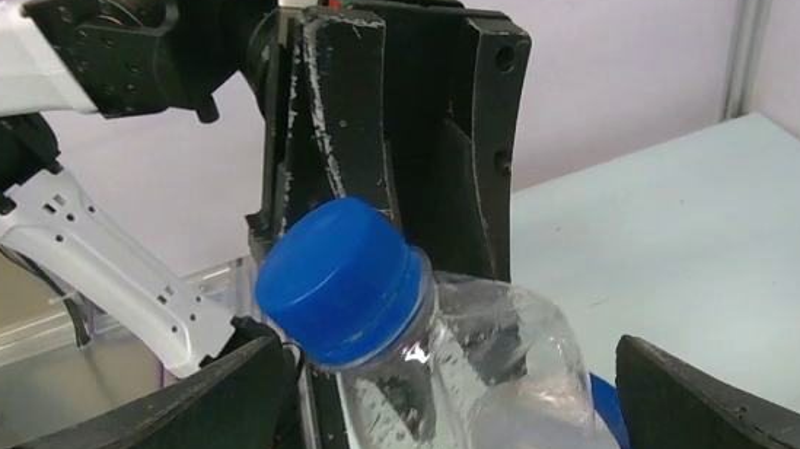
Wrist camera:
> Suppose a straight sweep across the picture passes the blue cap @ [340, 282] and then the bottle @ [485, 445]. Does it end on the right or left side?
right
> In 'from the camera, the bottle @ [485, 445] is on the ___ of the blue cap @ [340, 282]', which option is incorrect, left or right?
left
